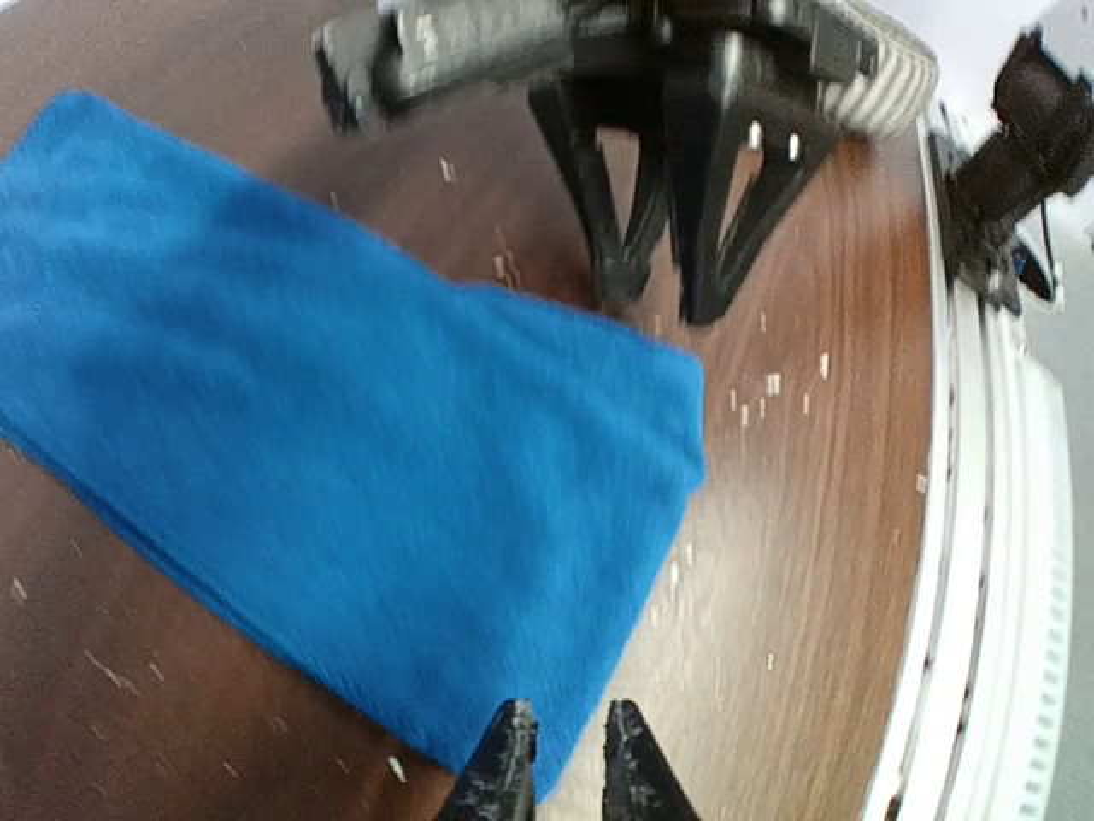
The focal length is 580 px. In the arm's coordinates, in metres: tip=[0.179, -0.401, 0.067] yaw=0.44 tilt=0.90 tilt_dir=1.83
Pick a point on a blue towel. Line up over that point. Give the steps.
Blue towel: pixel (423, 479)
Going straight down, the gripper lands at: (516, 712)
Offset right in the image ≈ -0.030 m
Offset up in the image ≈ 0.063 m
Image right, in the arm's axes = (cos(yaw), sin(yaw)) = (cos(0.44), sin(0.44)) = (0.905, 0.426)
Image up, in the arm's axes = (-sin(yaw), cos(yaw)) = (-0.426, 0.905)
Move = offset right · image right + offset up · image up = -0.030 · (0.905, 0.426) + 0.063 · (-0.426, 0.905) = (-0.054, 0.044) m
Goal = tip + move = (0.179, -0.401) + (-0.054, 0.044) = (0.125, -0.357) m
Distance to move = √((-0.054)² + 0.044²) = 0.070 m
Already lined up (within 0.02 m)? 0.070 ≥ 0.02, so no
